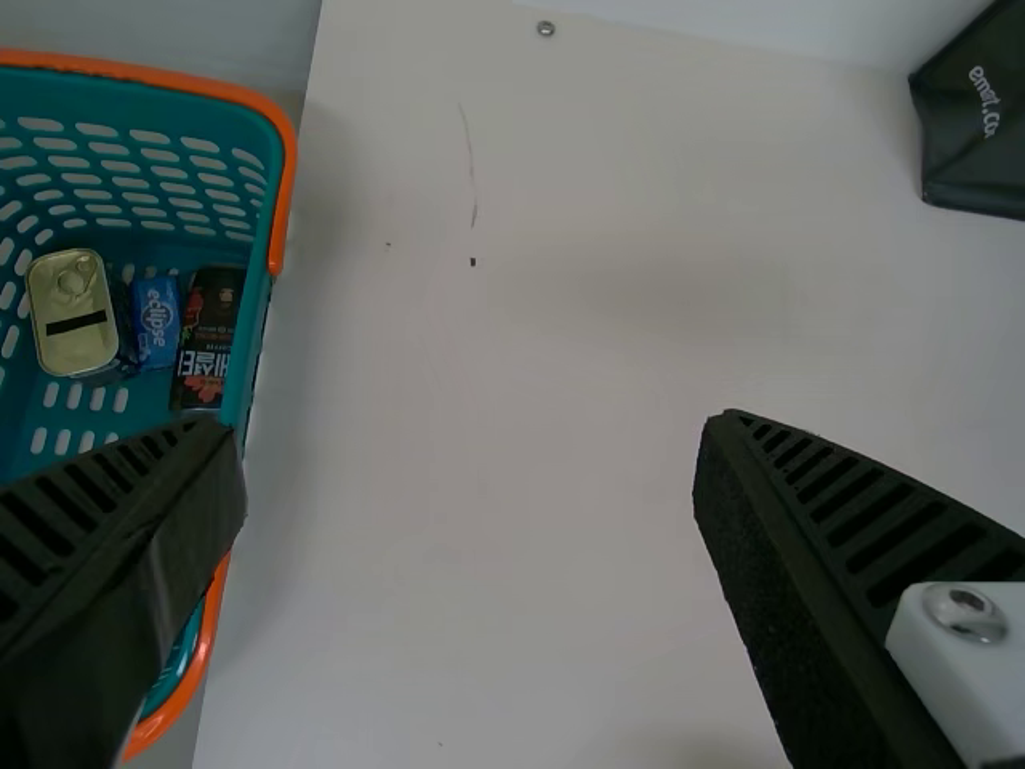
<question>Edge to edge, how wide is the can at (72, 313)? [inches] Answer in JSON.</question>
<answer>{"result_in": 2.2}</answer>
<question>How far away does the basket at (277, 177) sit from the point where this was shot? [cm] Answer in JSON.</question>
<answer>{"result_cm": 35.6}</answer>
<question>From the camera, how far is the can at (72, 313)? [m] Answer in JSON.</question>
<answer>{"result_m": 0.471}</answer>
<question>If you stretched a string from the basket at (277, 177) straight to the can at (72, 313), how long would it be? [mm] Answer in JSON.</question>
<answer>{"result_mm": 240}</answer>
